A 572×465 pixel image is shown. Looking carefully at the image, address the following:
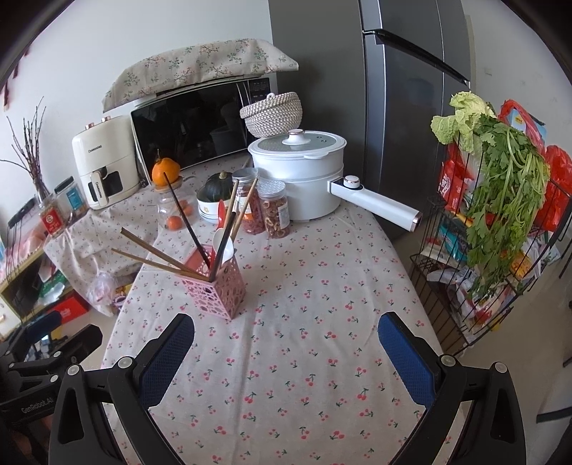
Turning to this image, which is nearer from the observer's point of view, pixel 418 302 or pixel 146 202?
pixel 418 302

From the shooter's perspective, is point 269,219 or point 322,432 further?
point 269,219

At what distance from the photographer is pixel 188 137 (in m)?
0.556

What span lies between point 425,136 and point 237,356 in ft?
2.894

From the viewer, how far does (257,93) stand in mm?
559

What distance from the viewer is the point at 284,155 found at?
16.12 inches

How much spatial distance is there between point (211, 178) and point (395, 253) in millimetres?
486

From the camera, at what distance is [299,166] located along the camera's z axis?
1.382ft

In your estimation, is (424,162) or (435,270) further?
(424,162)

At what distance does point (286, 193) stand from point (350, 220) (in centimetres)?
17.4

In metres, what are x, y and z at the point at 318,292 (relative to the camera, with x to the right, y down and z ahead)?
(0.054, 0.071, 0.380)

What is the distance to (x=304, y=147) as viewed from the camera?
0.448m

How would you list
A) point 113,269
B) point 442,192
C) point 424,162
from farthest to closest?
point 424,162 > point 113,269 > point 442,192

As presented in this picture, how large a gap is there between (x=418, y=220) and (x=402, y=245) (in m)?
0.564

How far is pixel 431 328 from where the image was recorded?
29.0cm

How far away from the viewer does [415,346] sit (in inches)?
2.90

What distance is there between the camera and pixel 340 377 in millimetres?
260

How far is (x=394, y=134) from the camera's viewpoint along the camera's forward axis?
1.744 feet

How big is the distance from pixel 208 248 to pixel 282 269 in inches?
5.91

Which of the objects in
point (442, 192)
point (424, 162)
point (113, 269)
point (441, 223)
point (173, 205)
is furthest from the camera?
point (424, 162)

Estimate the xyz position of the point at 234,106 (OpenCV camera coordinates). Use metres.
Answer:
(-0.165, -0.453, 0.562)

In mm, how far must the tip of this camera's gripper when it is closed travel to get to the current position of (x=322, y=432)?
204

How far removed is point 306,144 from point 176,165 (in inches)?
13.21

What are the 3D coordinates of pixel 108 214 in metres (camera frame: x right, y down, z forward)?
(-0.606, -0.127, 0.556)

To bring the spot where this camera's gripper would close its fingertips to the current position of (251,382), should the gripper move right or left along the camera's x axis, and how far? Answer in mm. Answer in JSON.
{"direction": "left", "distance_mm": 51}

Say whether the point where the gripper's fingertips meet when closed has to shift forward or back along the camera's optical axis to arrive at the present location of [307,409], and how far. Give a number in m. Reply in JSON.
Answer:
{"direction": "forward", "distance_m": 0.101}

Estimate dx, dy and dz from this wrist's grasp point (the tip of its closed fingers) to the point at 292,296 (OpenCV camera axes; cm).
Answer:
(0.6, 4.1, 25.0)
